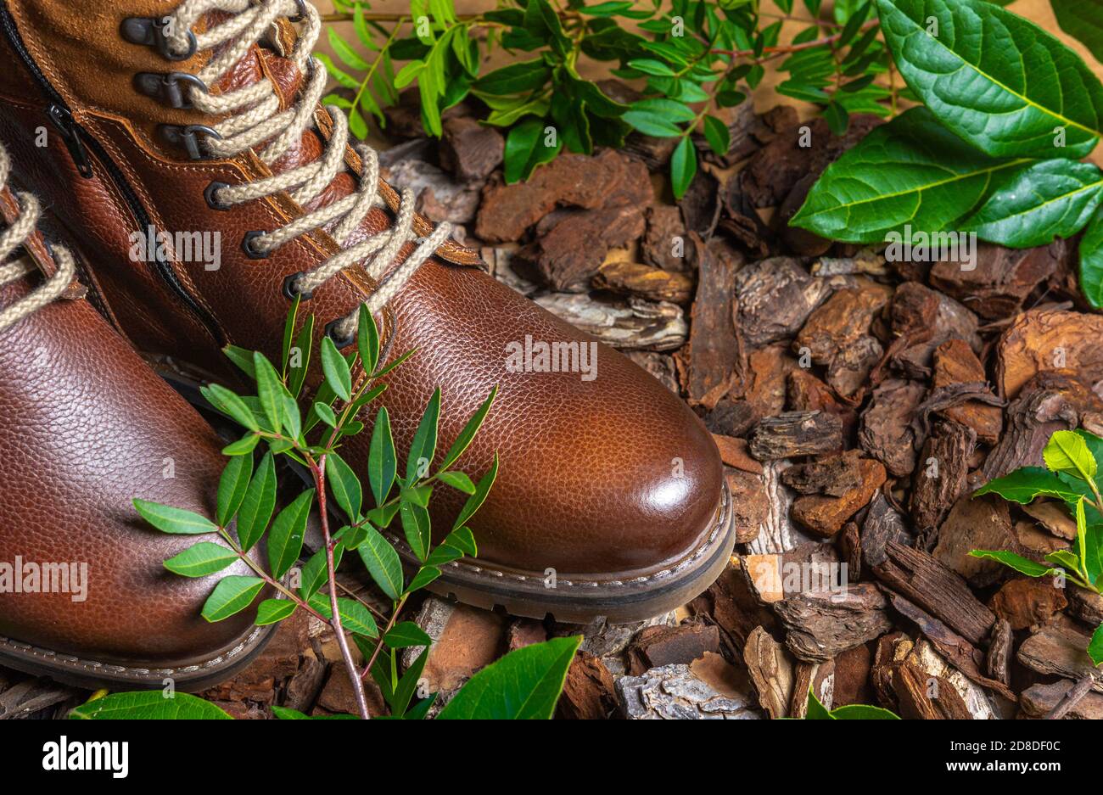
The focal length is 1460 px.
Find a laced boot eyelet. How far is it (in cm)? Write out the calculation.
Pixel: (155, 36)
Edge pixels: (122, 22), (194, 52)
Apparent size = sqrt((194 - 122)^2 + (52 - 22)^2) = 78 px
True size ≈ 2.2 cm
Depth = focal length * true size / apparent size = 1460 * 2.2 / 78 = 41.2 cm
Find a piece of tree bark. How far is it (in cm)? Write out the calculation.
Pixel: (936, 590)
Edge pixels: (885, 551), (988, 629)
Apparent size = sqrt((988 - 885)^2 + (629 - 551)^2) = 129 px
True size ≈ 4.1 cm
Depth = focal length * true size / apparent size = 1460 * 4.1 / 129 = 46.4 cm
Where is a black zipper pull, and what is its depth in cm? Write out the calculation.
Pixel: (70, 138)
Edge pixels: (54, 105), (91, 177)
Apparent size = sqrt((91 - 54)^2 + (177 - 105)^2) = 81 px
True size ≈ 2.4 cm
Depth = focal length * true size / apparent size = 1460 * 2.4 / 81 = 43.3 cm
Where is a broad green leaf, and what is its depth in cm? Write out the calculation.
Pixel: (900, 183)
Edge pixels: (792, 218), (1026, 161)
Apparent size = sqrt((1026 - 792)^2 + (218 - 161)^2) = 241 px
True size ≈ 8.7 cm
Depth = focal length * true size / apparent size = 1460 * 8.7 / 241 = 52.7 cm
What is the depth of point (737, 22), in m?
0.57
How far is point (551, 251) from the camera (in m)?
0.55
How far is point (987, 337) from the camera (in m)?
0.54
